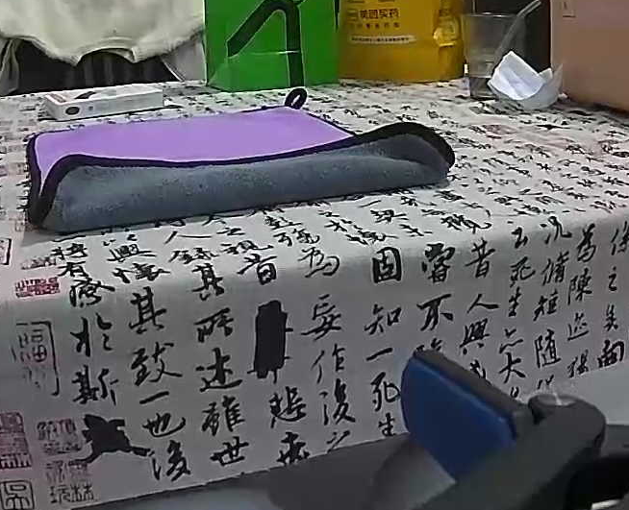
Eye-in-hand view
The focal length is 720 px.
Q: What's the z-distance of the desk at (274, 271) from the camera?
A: 36.5 centimeters.
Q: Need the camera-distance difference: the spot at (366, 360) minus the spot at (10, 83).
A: -119.5 centimeters.
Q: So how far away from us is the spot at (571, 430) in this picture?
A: 9.5 centimeters.
